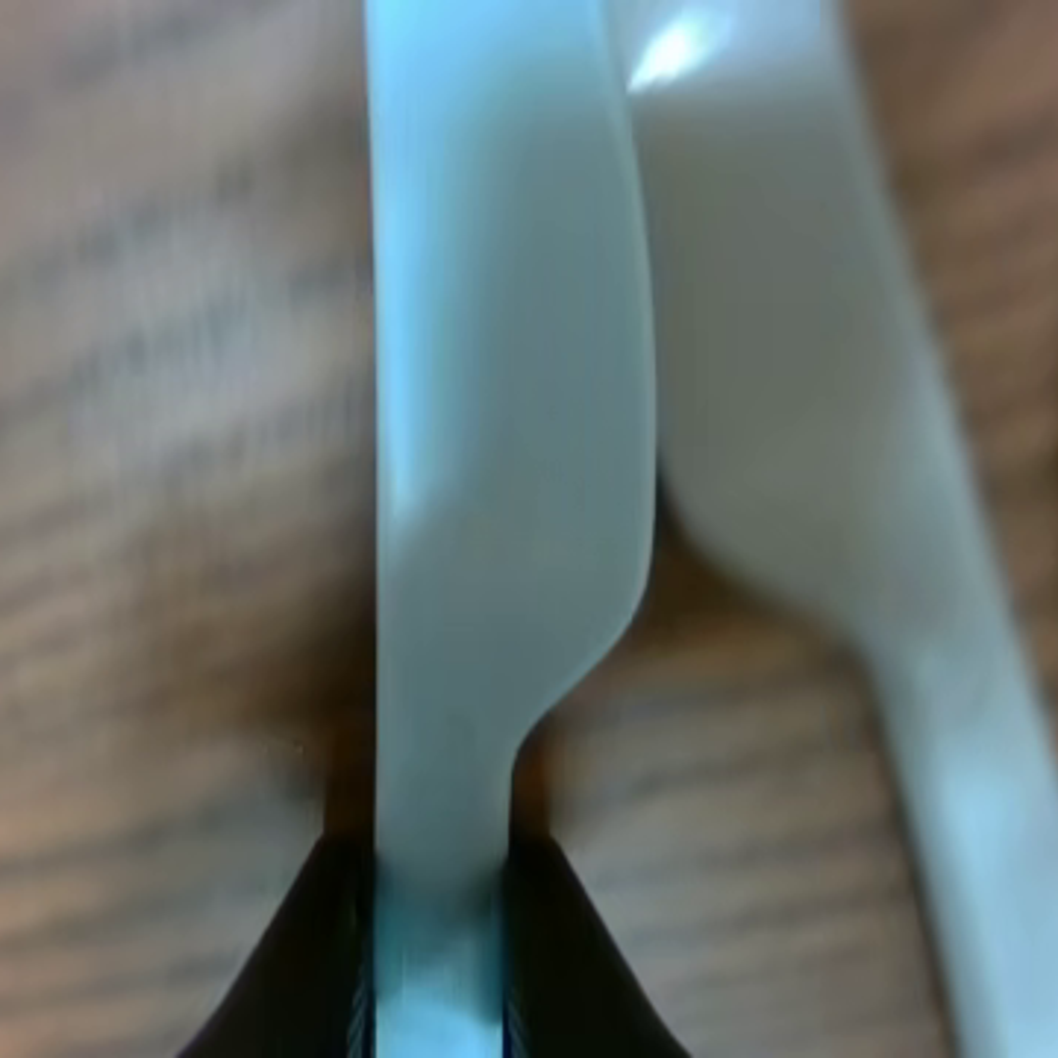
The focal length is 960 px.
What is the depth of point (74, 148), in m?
0.074
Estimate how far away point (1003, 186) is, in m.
0.076
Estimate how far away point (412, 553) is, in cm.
8.3
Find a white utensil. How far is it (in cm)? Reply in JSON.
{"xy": [812, 454], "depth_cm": 8.0}
